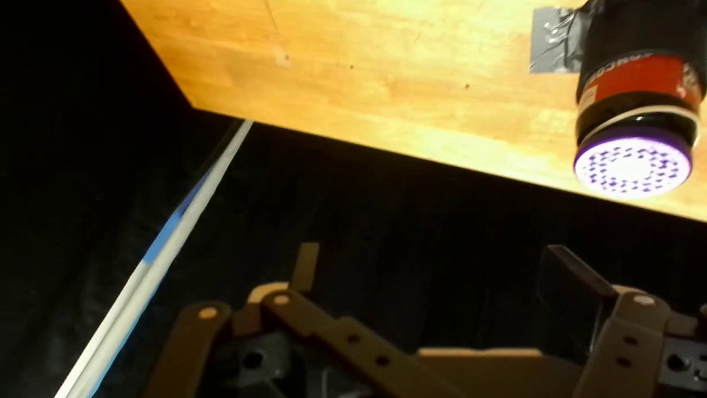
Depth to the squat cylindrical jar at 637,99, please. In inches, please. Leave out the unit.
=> 10.4
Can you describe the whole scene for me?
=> A light wooden surface with a few small dark marks fills the top of the view, with a dark, red-labelled container and a patch of silver tape at the right. Below it the background is almost black, crossed on the left by a slanting white pole-like object with a blue section. The dark, jointed parts of a gripper reach in along the bottom.
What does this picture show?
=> It shows a robot gripper's dark jaws in front of a wooden surface, where a dark container with a red label and a purple-rimmed, patterned end sits near the edge.
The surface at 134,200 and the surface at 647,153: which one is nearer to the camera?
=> surface at 647,153
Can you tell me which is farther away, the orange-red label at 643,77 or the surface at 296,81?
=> surface at 296,81
